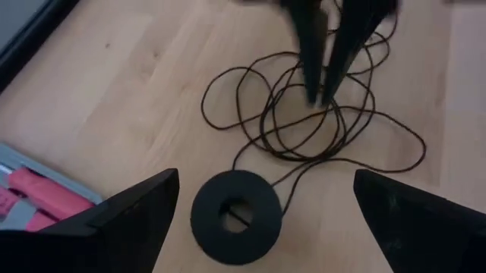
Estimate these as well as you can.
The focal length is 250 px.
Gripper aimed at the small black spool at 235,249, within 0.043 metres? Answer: No.
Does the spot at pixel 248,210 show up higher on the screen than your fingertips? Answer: No.
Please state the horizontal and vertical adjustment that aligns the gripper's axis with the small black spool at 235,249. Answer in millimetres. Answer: The gripper should go 16 millimetres left and 75 millimetres down.
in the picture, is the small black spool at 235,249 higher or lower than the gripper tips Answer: In the picture, the small black spool at 235,249 appears lower than the gripper tips.
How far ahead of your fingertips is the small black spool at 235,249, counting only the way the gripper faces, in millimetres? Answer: 38 millimetres along the approach axis.
